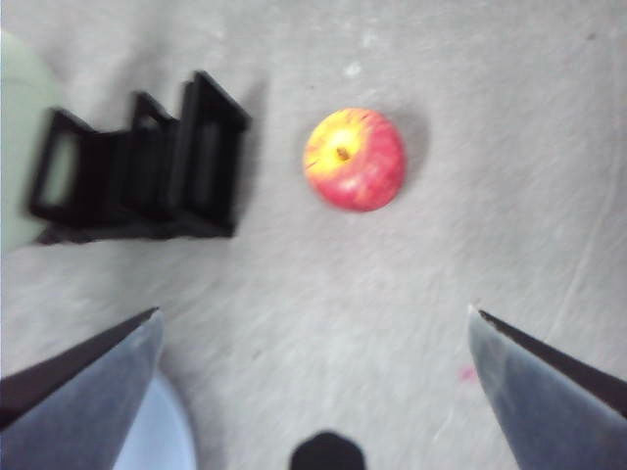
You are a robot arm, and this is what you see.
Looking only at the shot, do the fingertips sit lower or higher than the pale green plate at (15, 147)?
Lower
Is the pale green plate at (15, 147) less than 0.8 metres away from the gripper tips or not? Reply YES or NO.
YES
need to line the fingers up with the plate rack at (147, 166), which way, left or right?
Left
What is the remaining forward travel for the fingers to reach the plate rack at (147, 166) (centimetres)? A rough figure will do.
28 centimetres
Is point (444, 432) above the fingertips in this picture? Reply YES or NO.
NO
